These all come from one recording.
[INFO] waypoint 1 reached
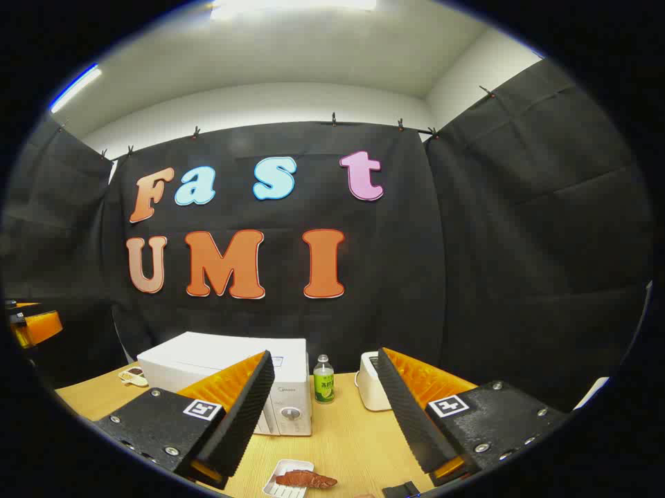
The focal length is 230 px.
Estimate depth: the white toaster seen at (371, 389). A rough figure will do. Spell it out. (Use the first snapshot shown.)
eighteen inches

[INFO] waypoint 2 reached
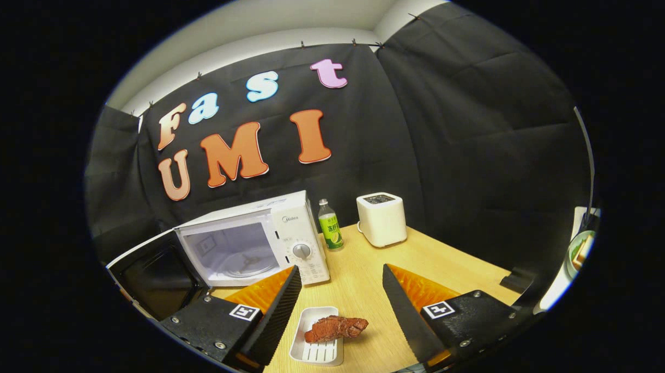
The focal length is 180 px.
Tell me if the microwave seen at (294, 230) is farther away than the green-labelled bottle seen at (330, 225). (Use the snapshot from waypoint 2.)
no

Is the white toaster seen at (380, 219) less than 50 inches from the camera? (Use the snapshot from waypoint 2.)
yes

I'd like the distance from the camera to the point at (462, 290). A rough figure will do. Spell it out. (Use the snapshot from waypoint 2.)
eight inches

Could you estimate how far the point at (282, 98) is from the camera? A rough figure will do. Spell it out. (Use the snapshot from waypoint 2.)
thirty inches

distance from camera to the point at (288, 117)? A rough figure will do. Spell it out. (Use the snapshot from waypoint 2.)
thirty-one inches

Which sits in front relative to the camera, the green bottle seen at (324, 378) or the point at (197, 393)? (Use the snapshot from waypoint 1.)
the point at (197, 393)

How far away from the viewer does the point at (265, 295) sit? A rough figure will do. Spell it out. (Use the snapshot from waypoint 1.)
thirty-one inches

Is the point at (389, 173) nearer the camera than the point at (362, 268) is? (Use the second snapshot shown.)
no

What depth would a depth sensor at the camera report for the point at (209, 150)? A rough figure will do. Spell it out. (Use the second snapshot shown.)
twenty-eight inches

